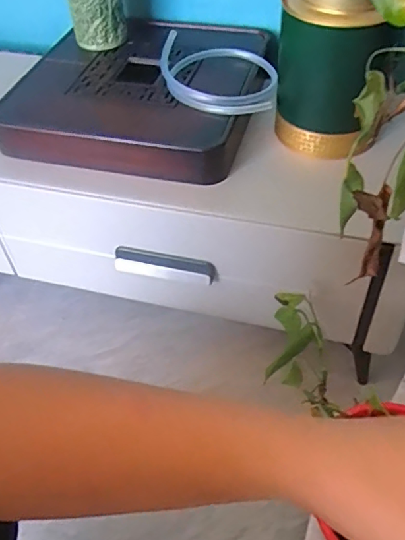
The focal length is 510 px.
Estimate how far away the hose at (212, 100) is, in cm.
76.0
